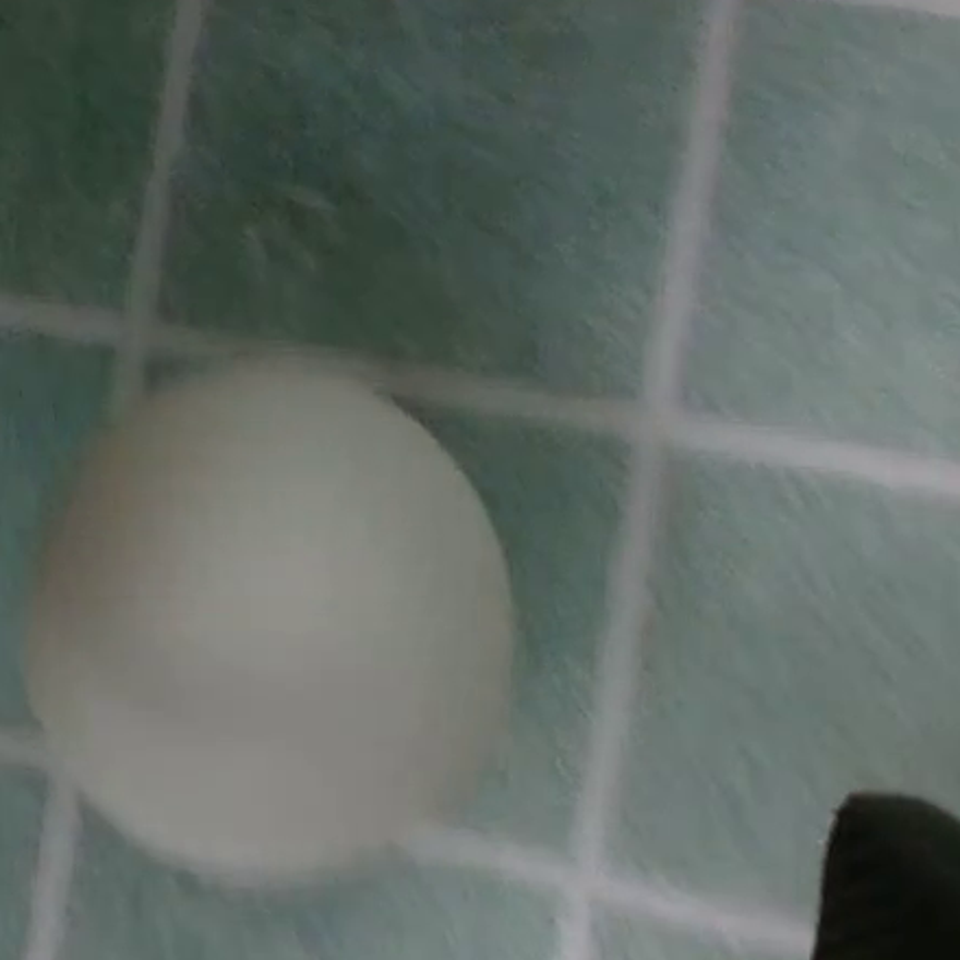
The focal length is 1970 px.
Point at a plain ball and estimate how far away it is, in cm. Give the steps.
Position in the image: (276, 592)
Edge pixels: (244, 877), (301, 365)
Size in pixels = sqrt((301 - 244)^2 + (877 - 365)^2) = 515 px
Actual size: about 4.0 cm
Depth = focal length * actual size / size in pixels = 1970 * 4.0 / 515 = 15.3 cm
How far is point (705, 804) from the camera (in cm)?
17.7
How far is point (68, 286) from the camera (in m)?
0.186
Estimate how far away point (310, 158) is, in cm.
18.3
